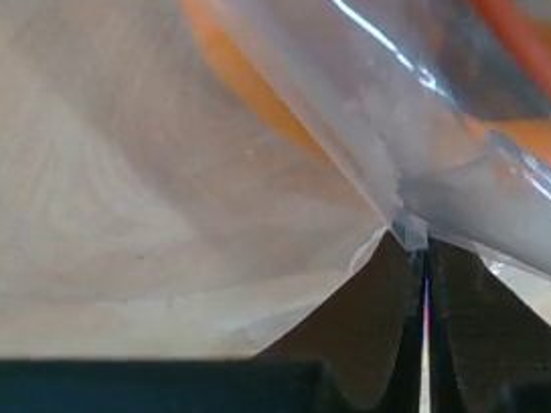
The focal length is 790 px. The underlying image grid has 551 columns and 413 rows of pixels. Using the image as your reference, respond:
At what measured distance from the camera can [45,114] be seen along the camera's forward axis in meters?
0.17

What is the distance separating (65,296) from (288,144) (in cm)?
5.7

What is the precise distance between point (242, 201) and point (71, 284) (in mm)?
40

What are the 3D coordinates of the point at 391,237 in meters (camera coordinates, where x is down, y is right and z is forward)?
(0.005, 0.019, 0.125)

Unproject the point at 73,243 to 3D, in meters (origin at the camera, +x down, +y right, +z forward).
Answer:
(0.007, -0.042, 0.181)

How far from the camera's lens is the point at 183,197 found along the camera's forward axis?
0.18 meters

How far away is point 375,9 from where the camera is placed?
170 millimetres

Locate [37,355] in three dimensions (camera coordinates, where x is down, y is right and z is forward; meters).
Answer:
(0.031, -0.050, 0.187)

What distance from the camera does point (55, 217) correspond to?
0.589 ft

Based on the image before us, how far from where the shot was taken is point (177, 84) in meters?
0.17

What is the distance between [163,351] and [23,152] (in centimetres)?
5.2

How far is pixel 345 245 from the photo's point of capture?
17.9cm

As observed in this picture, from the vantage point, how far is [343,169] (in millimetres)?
171

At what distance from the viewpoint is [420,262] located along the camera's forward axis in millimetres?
113

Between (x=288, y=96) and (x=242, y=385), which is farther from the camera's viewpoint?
(x=288, y=96)

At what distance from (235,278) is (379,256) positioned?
7.1cm

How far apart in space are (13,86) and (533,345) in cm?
12.8

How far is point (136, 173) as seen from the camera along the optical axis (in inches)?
6.97
